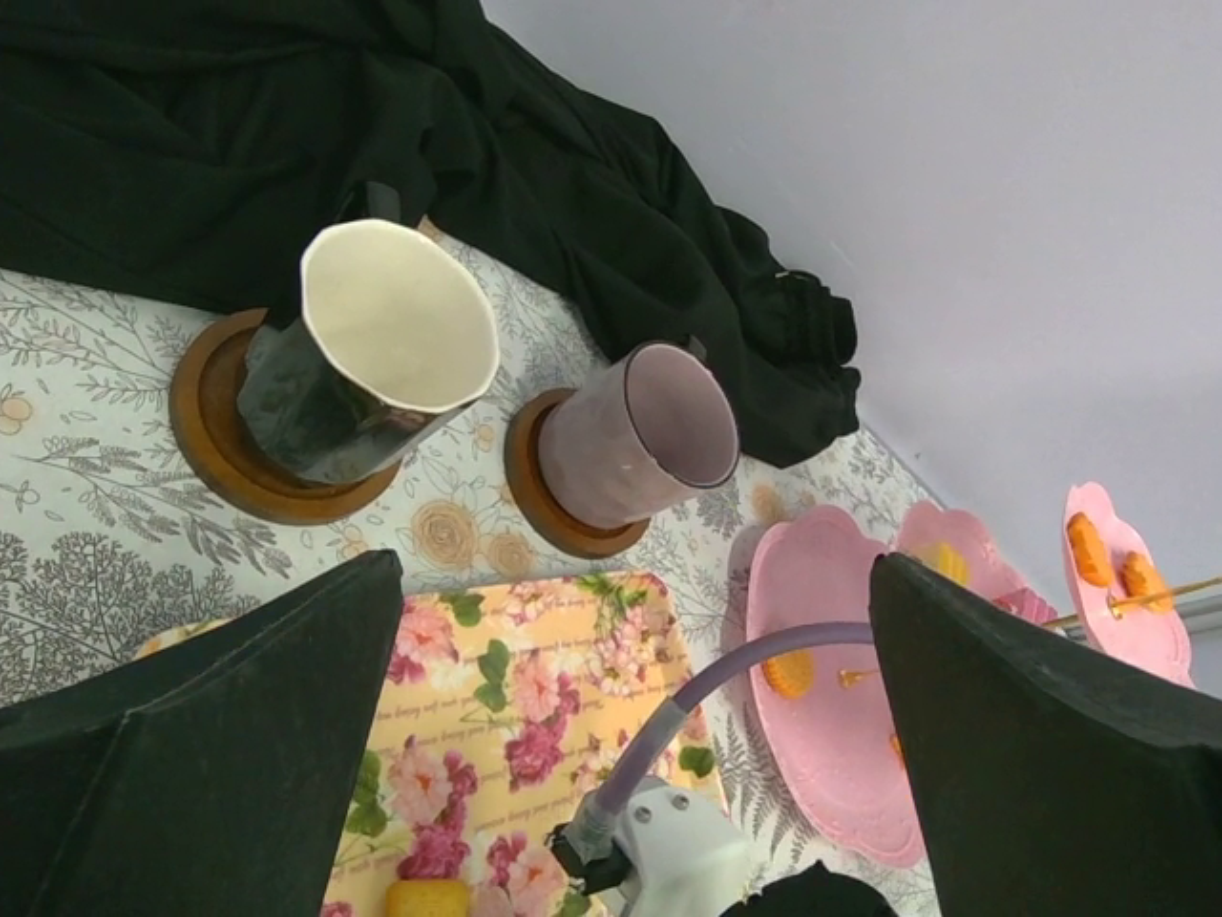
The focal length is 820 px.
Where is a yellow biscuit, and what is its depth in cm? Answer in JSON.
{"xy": [1093, 558], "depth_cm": 46.1}
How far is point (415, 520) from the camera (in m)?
0.42
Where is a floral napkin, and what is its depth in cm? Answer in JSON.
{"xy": [535, 667], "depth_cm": 43.7}
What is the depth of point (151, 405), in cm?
35.5
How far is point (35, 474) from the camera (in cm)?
31.6
